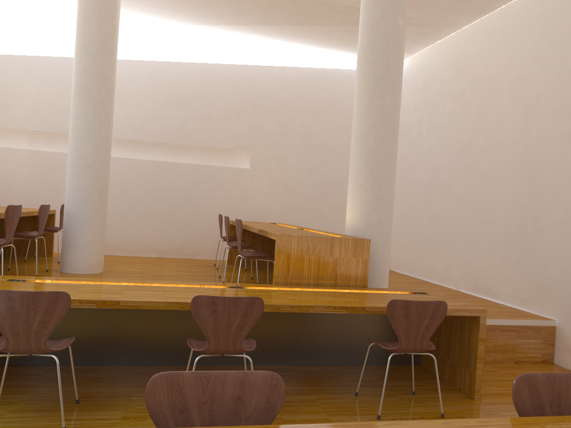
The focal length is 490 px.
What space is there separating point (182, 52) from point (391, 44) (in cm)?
386

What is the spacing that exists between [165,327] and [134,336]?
224 mm

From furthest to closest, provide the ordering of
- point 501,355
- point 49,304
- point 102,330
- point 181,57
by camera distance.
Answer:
point 181,57 > point 501,355 > point 102,330 > point 49,304

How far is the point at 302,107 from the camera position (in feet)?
24.7

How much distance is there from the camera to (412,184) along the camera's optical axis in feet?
23.1

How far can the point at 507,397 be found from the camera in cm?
336

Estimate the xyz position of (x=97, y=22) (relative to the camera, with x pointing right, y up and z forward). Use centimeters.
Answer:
(-192, 197, 507)

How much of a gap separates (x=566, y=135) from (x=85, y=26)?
473cm

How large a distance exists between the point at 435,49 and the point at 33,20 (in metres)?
5.50

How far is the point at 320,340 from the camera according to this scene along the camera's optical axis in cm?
378

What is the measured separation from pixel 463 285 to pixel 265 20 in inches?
160

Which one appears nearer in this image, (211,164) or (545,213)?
(545,213)

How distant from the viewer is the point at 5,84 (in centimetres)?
661

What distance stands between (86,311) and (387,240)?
8.35 ft

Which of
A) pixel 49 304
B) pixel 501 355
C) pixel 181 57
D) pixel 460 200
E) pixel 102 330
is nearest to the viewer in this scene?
pixel 49 304

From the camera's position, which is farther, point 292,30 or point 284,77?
point 284,77

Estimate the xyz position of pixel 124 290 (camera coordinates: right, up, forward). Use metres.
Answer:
(-0.99, -0.47, 3.05)

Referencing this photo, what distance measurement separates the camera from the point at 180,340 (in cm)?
355

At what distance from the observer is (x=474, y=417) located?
117 inches

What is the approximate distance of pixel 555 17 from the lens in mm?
4559

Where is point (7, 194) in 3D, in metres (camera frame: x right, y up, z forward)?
(-3.73, 0.26, 6.64)

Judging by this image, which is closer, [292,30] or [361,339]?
[361,339]

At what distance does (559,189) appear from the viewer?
14.3ft
